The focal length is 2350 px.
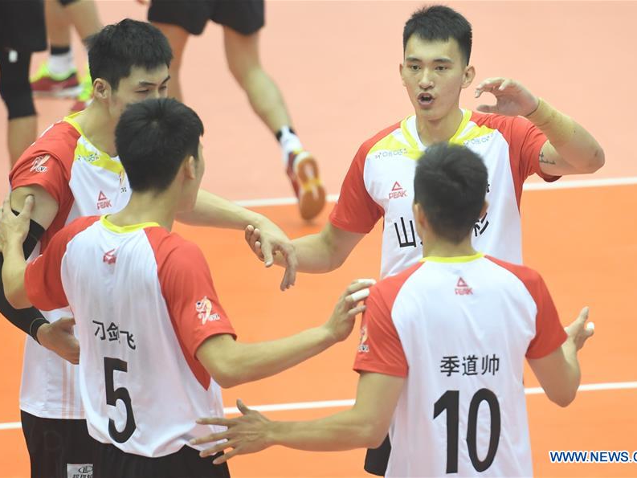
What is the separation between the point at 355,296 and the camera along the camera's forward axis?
7399mm

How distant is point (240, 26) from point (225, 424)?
438 inches

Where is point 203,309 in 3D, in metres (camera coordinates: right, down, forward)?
(-0.37, 0.22, 7.46)

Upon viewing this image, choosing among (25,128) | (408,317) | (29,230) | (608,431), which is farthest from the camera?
(25,128)

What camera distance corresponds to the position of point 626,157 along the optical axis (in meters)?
19.7

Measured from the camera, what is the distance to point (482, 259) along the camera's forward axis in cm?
740

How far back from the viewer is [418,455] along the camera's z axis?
7.50 metres

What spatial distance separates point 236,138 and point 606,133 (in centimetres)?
341

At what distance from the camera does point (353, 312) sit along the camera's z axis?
7430 mm

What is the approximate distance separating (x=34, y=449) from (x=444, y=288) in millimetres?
2879

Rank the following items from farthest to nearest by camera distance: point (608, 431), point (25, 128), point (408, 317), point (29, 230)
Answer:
point (25, 128) → point (608, 431) → point (29, 230) → point (408, 317)

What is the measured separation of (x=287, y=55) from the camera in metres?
24.9

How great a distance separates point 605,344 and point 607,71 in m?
8.81

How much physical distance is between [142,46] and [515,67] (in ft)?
47.1

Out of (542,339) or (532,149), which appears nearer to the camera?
(542,339)

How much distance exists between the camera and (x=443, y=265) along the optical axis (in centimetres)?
731

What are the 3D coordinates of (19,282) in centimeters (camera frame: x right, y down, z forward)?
(-107, 16, 840)

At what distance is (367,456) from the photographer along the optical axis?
9.61 m

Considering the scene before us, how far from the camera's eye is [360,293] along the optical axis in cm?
741

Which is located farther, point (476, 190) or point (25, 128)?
point (25, 128)

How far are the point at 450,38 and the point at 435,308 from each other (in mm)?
2531

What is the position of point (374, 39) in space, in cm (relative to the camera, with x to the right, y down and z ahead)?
(60, -214, 2516)

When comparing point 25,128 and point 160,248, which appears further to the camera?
point 25,128
